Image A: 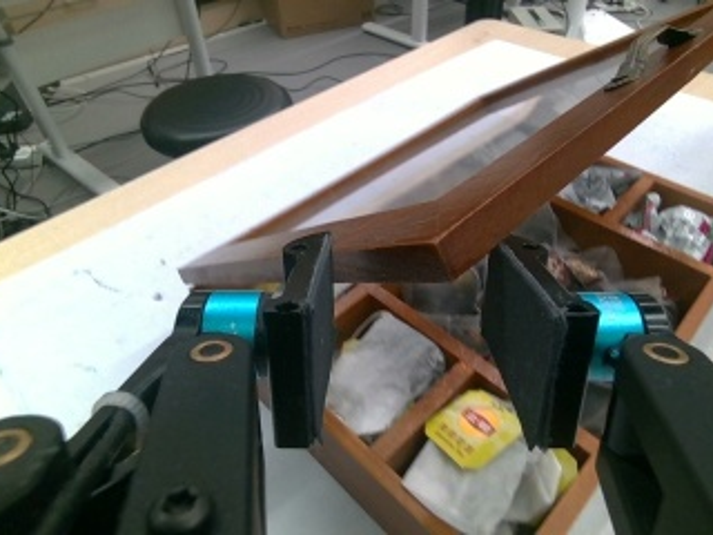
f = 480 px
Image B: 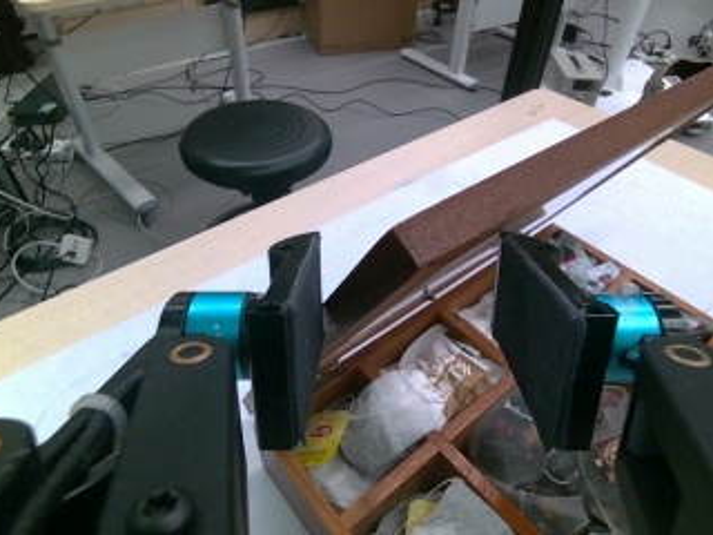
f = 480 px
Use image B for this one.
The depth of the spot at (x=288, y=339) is 3 in.
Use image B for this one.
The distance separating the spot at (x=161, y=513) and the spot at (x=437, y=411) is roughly 8 in.
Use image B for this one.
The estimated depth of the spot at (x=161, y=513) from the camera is 2 in.
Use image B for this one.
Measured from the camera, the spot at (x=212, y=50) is 68 in away.
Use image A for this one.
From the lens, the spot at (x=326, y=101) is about 21 in away.
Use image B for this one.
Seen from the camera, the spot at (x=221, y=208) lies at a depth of 60 in.
